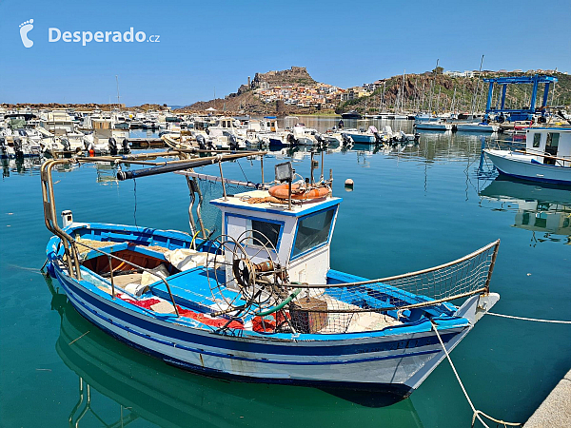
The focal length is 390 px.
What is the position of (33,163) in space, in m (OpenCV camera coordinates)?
(-23.49, -4.75, 36.84)

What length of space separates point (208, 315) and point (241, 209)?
2131 mm

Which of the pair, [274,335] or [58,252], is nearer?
[274,335]

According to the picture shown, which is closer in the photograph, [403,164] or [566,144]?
[566,144]

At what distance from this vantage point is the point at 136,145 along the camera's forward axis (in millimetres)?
47625

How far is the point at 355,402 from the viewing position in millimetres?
6797

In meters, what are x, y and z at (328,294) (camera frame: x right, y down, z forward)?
(0.87, 1.62, 7.98)

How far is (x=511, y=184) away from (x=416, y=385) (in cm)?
2425

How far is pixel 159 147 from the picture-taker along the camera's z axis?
1876 inches

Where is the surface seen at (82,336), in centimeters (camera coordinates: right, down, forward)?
(-467, 281, 908)

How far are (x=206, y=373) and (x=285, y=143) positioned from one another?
43060mm

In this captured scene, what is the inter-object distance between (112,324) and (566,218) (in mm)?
20063

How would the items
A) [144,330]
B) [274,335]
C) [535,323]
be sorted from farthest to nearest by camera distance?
[535,323] → [144,330] → [274,335]

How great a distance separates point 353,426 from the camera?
6.41 meters

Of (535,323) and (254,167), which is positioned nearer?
(535,323)

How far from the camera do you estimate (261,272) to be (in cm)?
645

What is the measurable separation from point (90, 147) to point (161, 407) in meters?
39.6

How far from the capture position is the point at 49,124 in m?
53.7

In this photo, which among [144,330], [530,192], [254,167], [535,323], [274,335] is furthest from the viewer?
[254,167]

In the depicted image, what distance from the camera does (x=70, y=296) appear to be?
944cm

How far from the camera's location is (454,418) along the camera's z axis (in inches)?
255

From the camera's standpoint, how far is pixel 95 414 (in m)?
6.91

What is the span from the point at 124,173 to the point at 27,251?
868 centimetres
